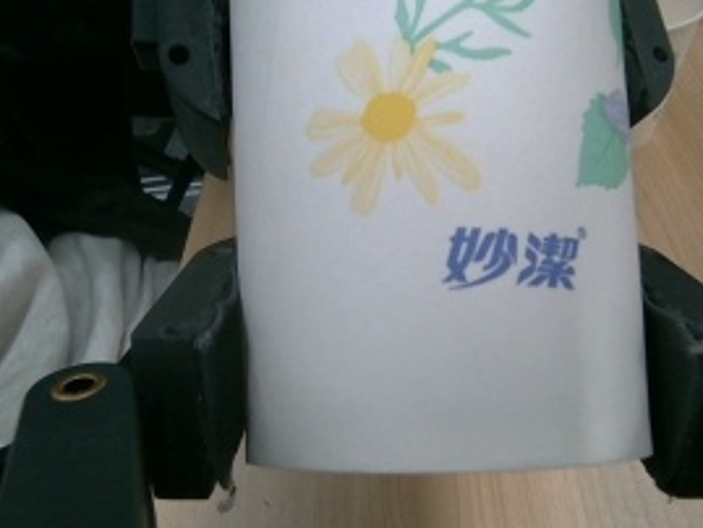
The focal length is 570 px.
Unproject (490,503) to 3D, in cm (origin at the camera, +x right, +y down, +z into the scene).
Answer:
(5.1, 8.8, 20.9)

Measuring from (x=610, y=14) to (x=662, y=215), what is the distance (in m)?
0.24

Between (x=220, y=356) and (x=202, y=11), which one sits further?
(x=202, y=11)

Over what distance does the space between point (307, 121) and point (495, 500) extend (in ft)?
0.60

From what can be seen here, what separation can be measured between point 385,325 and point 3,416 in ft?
0.73

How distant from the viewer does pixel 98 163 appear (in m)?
0.35

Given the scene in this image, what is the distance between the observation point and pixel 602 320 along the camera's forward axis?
72mm

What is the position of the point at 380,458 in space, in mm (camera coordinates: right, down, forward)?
(4, 24, 69)

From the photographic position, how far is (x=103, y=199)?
0.34m

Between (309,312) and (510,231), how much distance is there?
0.03 metres

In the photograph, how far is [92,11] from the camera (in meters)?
0.30

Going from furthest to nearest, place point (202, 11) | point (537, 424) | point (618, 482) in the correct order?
point (618, 482), point (202, 11), point (537, 424)

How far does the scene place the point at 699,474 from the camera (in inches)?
2.85

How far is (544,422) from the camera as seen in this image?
0.07 metres

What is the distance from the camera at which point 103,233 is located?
0.35m

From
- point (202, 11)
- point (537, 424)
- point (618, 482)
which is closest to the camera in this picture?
point (537, 424)

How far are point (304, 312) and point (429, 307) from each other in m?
0.02

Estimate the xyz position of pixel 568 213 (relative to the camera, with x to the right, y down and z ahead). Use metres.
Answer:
(0.027, -0.006, 0.070)

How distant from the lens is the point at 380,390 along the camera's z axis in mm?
70

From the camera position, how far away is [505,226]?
69 mm

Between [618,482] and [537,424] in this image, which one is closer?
[537,424]

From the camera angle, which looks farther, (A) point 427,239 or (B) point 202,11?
(B) point 202,11
